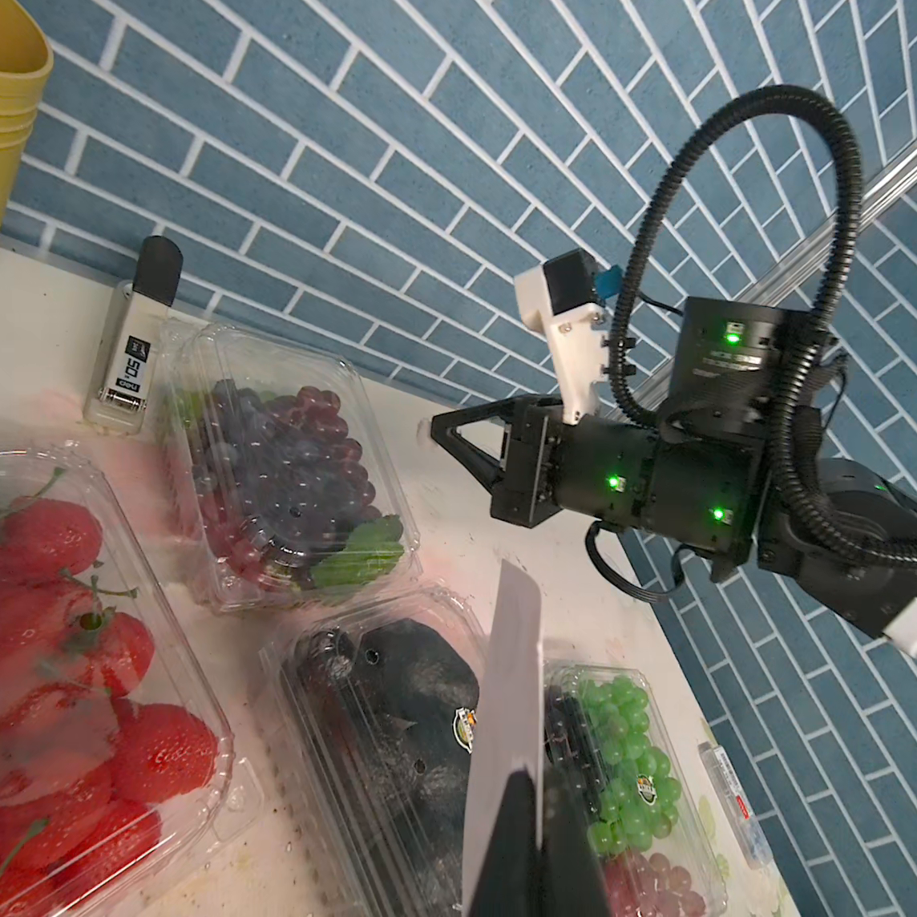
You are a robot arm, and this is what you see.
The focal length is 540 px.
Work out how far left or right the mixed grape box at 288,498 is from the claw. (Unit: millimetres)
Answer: left 153 millimeters
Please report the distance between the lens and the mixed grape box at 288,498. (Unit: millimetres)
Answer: approximately 334 millimeters
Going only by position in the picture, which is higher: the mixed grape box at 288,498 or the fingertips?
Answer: the mixed grape box at 288,498
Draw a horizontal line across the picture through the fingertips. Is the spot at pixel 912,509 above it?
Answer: yes
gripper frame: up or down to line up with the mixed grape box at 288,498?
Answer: down
